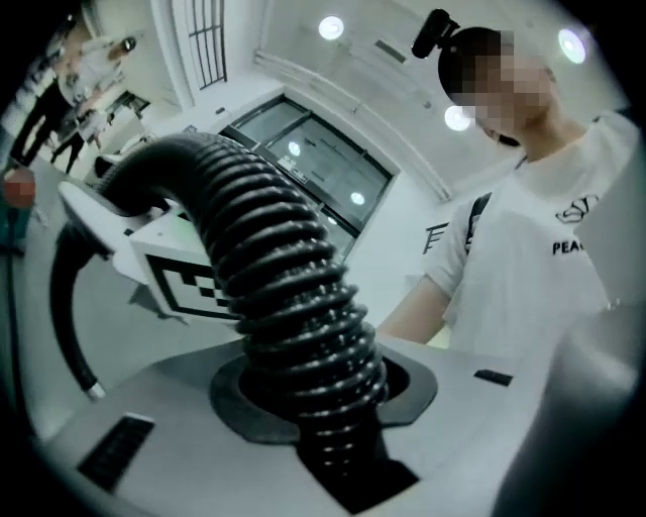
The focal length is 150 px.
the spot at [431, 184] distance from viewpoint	3443 mm
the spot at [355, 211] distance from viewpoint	3393 mm
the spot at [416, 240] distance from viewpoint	3328 mm
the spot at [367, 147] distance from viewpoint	3356 mm
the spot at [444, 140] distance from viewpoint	2483 mm
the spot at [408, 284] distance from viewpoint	3183 mm
